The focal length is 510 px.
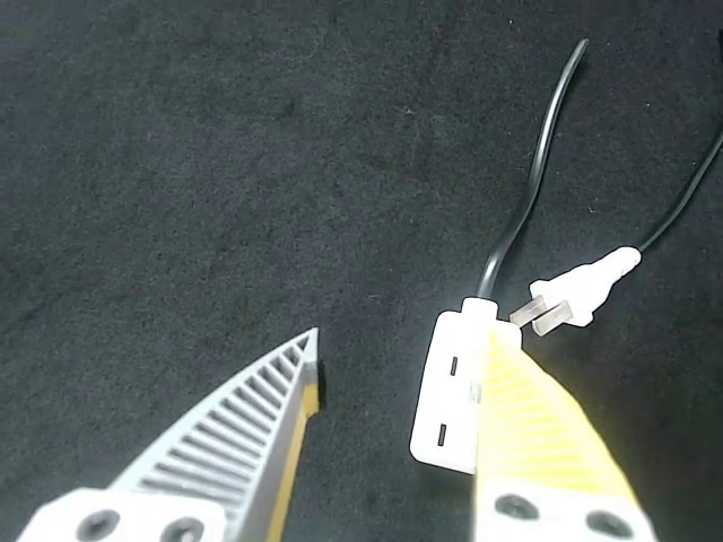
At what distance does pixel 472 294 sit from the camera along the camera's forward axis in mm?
189

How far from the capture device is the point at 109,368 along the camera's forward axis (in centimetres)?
18.5

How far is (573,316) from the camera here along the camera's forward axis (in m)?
0.170

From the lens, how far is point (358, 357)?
18.3cm

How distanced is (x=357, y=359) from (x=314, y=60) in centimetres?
13.3

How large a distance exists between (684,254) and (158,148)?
0.211m

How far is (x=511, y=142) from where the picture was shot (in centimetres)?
21.1

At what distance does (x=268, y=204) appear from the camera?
205 mm

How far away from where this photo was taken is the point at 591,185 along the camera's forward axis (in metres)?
0.203

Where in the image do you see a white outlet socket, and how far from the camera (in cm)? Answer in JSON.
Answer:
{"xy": [452, 385], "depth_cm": 16.0}

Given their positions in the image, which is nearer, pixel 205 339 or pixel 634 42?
pixel 205 339

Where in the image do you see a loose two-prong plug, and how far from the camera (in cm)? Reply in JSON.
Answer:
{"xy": [576, 294], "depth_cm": 17.2}

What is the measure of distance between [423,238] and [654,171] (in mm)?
97

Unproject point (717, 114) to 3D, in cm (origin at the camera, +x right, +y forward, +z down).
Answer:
(15.3, 21.2, -6.2)

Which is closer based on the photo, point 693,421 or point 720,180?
point 693,421

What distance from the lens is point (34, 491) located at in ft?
0.565

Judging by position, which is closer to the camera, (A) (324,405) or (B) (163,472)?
(B) (163,472)

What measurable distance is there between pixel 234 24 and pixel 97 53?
6.3cm

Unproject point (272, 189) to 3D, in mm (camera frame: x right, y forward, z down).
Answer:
(-31, 207, -30)
